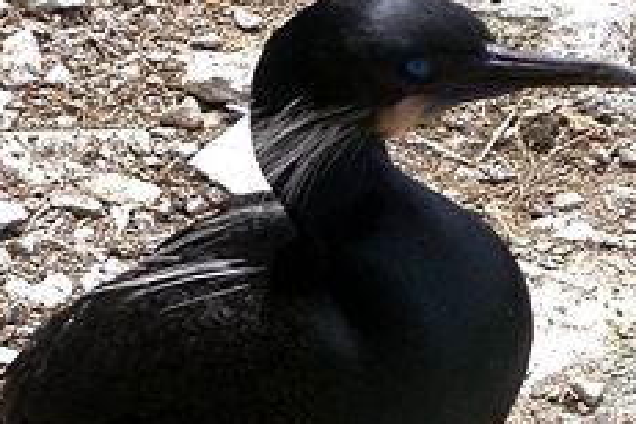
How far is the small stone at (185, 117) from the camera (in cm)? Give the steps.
Edge pixels: (159, 117), (204, 117)
Physical size: about 9.0 cm
Size in pixels = 204 - 159 = 45 px
Focal length: about 2410 px
Distance = focal length * physical size / size in pixels = 2410 * 9.0 / 45 = 482.0 cm
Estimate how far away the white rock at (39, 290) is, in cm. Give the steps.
Edge pixels: (7, 296), (73, 286)
Physical size: about 12.2 cm
Size in pixels = sqrt((73 - 7)^2 + (296 - 286)^2) = 67 px
Distance = focal length * physical size / size in pixels = 2410 * 12.2 / 67 = 438.8 cm
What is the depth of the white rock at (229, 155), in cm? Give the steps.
Edge pixels: (240, 118), (264, 190)
Physical size: about 14.6 cm
Size in pixels = sqrt((264 - 240)^2 + (190 - 118)^2) = 76 px
Distance = focal length * physical size / size in pixels = 2410 * 14.6 / 76 = 463.0 cm
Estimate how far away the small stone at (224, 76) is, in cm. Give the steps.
Edge pixels: (183, 79), (252, 79)
Physical size: about 13.9 cm
Size in pixels = 252 - 183 = 69 px
Distance = focal length * physical size / size in pixels = 2410 * 13.9 / 69 = 485.5 cm
